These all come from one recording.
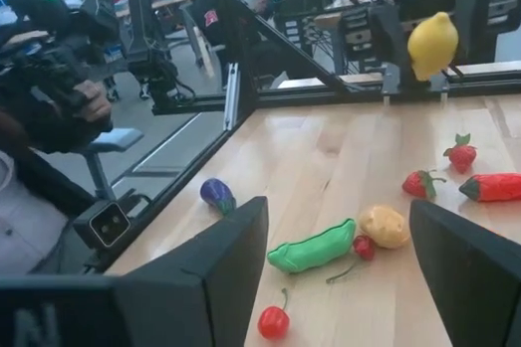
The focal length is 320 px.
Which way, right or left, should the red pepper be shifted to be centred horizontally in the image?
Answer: Left.
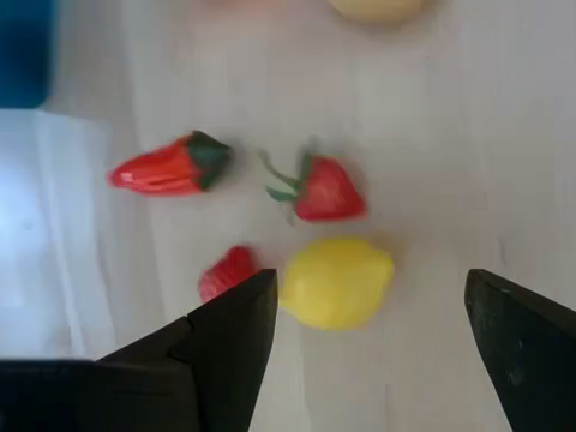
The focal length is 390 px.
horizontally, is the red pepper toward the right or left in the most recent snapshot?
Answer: Left.
